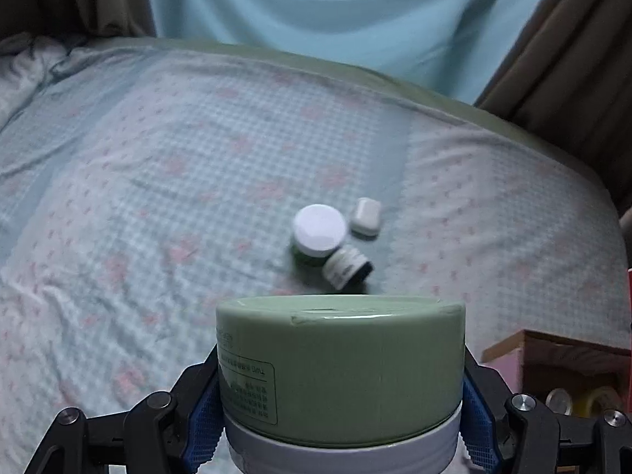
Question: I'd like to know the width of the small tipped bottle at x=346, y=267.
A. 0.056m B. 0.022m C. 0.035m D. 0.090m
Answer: A. 0.056m

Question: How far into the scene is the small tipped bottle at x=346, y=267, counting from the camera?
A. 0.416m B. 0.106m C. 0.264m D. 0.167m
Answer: A. 0.416m

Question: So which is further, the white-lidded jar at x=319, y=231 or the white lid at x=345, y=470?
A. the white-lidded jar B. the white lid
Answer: A. the white-lidded jar

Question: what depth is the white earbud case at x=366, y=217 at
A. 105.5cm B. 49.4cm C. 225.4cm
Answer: B. 49.4cm

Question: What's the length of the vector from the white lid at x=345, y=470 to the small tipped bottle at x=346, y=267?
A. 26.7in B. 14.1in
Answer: B. 14.1in

